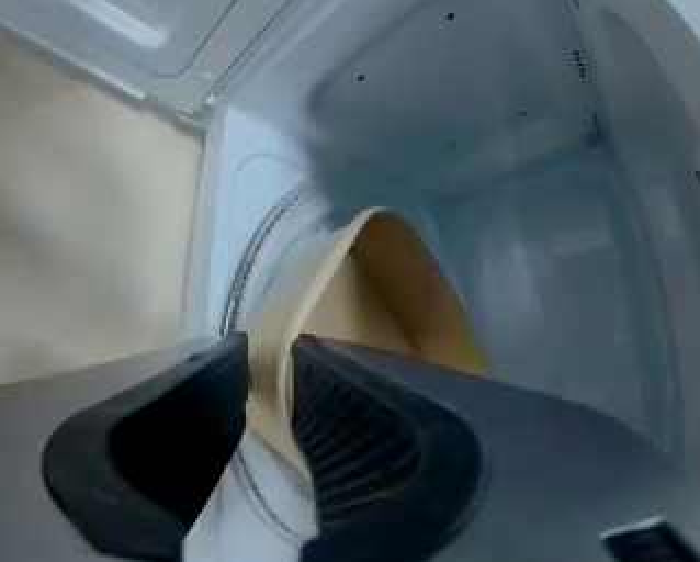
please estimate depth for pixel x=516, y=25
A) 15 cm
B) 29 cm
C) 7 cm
A
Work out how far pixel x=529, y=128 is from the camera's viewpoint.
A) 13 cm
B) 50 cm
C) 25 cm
C
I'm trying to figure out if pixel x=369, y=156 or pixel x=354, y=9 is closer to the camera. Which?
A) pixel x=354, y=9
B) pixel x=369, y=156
A
